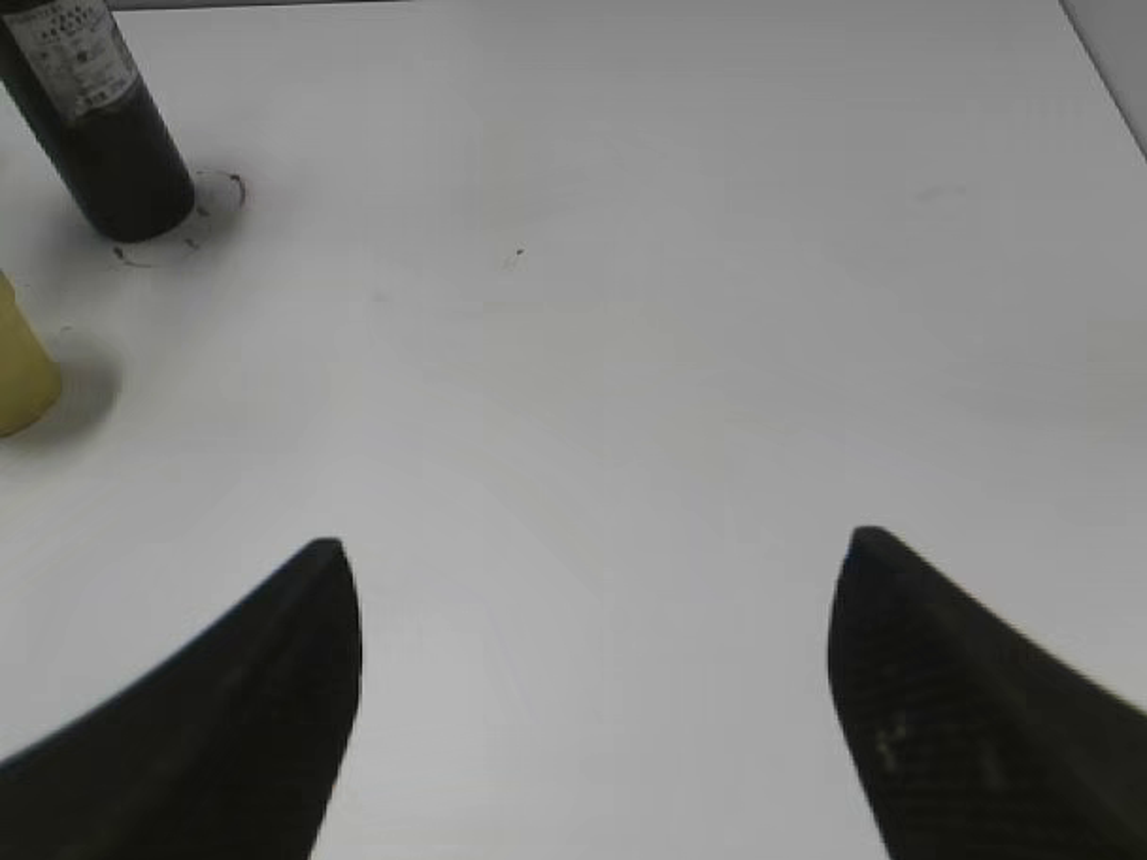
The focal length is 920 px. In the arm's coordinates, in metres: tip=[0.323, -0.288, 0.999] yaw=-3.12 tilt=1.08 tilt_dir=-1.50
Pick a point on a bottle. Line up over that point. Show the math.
Bottle: pixel (104, 132)
Going straight down, the gripper lands: below the picture
Offset right in the picture ≈ -0.230 m
Offset up in the picture ≈ 0.310 m
Picture right, in the arm's axes = (cos(yaw), sin(yaw)) = (cos(-3.12), sin(-3.12)) = (-1.000, -0.022)
Picture up, in the arm's axes = (-sin(yaw), cos(yaw)) = (0.022, -1.000)
Move = offset right · picture right + offset up · picture up = -0.230 · (-1.000, -0.022) + 0.310 · (0.022, -1.000) = (0.237, -0.305) m
Goal = tip + move = (0.323, -0.288) + (0.237, -0.305) = (0.560, -0.593) m
Length of the move = √(0.237² + (-0.305)²) = 0.386 m
Lined up to begin with (within 0.02 m)? 0.386 ≥ 0.02, so no
